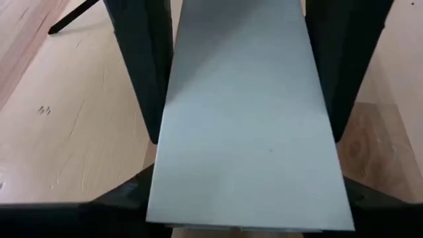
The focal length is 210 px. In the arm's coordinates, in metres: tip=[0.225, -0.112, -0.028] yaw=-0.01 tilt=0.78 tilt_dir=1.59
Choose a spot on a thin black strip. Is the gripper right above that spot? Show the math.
Thin black strip: at (73, 16)
Where the gripper would land: (233, 158)
Offset right in the picture ≈ -0.109 m
Offset up in the picture ≈ 0.100 m
Picture right, in the arm's axes = (cos(yaw), sin(yaw)) = (cos(-0.01), sin(-0.01)) = (1.000, -0.010)
Picture up, in the arm's axes = (-sin(yaw), cos(yaw)) = (0.010, 1.000)
Move = offset right * picture right + offset up * picture up = -0.109 * (1.000, -0.010) + 0.100 * (0.010, 1.000) = (-0.108, 0.101) m
Target = tip + move = (0.225, -0.112) + (-0.108, 0.101) = (0.117, -0.011) m
Distance to move = sqrt((-0.108)^2 + 0.101^2) = 0.148 m
Lined up (within 0.02 m)? 0.148 >= 0.02, so no
